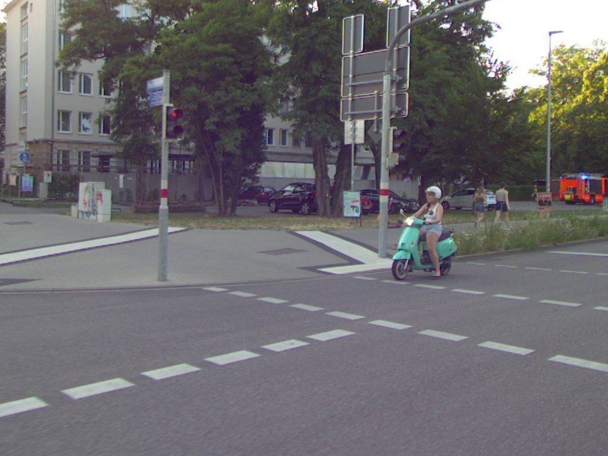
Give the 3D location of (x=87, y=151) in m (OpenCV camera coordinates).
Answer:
(-18.41, -6.25, 48.24)

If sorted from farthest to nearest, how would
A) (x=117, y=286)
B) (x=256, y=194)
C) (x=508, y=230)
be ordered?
(x=256, y=194) → (x=508, y=230) → (x=117, y=286)

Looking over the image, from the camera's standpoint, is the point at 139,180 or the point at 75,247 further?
the point at 139,180

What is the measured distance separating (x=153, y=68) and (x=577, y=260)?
16816mm

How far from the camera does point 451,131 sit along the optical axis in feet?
101

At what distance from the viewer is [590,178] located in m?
64.6

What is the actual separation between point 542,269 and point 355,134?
9875 mm

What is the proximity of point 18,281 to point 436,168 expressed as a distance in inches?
1332

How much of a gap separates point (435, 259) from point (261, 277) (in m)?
3.33

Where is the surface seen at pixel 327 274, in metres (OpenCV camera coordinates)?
(0.40, 0.83, 11.35)

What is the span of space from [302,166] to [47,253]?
39547mm

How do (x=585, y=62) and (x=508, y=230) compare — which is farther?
(x=585, y=62)

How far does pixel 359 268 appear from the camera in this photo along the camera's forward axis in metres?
12.3

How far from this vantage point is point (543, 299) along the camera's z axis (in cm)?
880

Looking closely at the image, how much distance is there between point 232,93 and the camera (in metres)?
22.9

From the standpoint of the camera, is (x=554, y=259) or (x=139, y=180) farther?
(x=139, y=180)

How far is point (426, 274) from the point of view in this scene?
38.4 feet

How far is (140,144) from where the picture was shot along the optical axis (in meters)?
36.4

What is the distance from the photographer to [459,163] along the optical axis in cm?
3101

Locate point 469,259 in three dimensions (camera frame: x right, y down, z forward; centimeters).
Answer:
(384, 69, 1453)

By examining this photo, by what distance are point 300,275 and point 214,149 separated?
16506mm

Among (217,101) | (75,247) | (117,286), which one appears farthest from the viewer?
(217,101)

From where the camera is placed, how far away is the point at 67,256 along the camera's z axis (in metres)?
12.4
